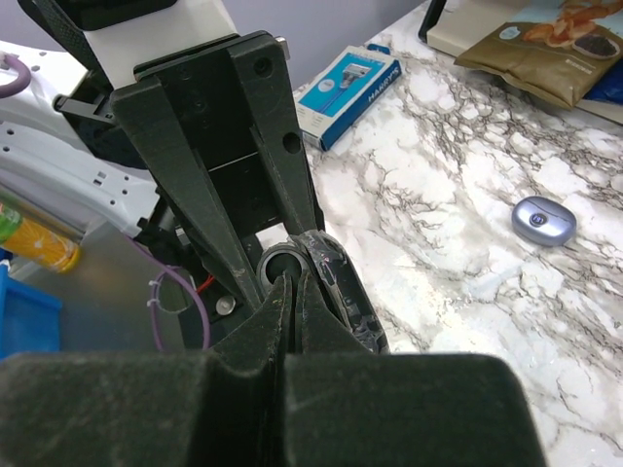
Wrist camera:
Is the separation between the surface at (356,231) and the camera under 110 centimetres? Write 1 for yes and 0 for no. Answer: 1
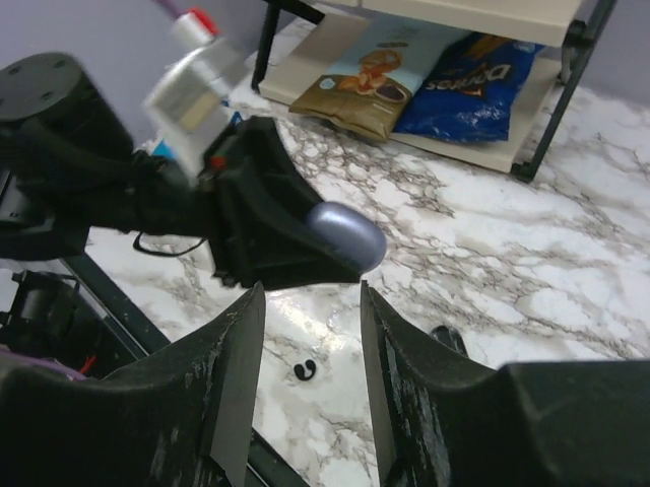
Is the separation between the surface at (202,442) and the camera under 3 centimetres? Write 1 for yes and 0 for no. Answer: 0
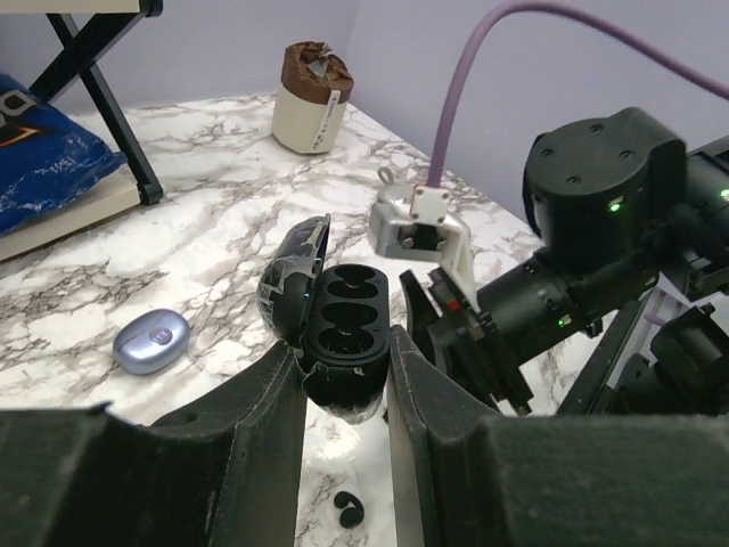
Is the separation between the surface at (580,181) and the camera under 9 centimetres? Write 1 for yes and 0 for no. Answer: 0
